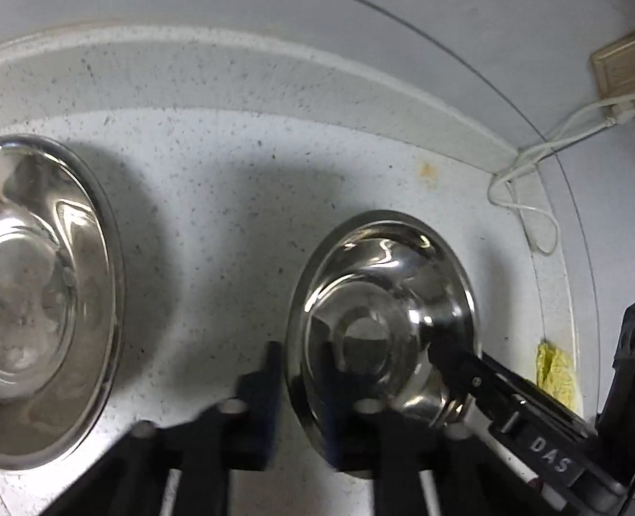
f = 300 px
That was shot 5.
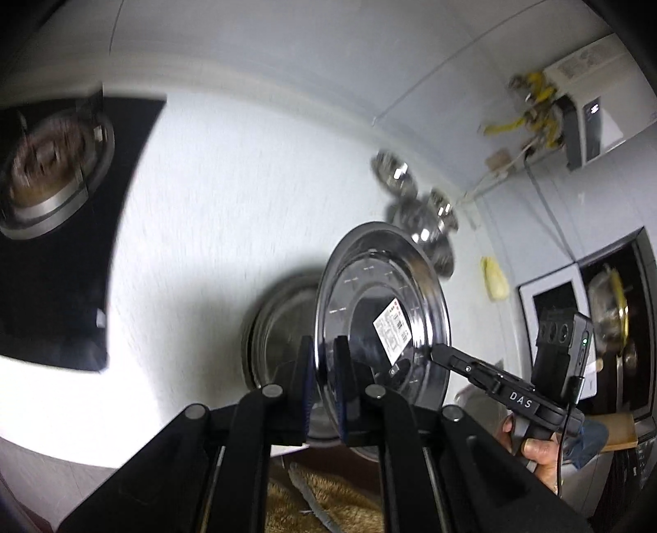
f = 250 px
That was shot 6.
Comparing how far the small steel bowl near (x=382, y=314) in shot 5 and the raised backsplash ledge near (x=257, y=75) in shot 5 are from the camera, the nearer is the raised backsplash ledge.
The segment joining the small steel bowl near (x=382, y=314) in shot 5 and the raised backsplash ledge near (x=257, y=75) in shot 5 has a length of 13.8 cm.
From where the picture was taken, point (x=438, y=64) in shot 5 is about 13.1 cm away.
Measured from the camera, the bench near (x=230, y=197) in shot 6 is 28.0 cm away.
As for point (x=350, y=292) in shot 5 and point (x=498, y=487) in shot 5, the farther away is point (x=350, y=292) in shot 5.
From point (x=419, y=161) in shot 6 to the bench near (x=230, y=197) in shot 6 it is 52.3 cm.
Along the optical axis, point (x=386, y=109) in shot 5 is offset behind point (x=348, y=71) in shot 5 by 3.6 cm.
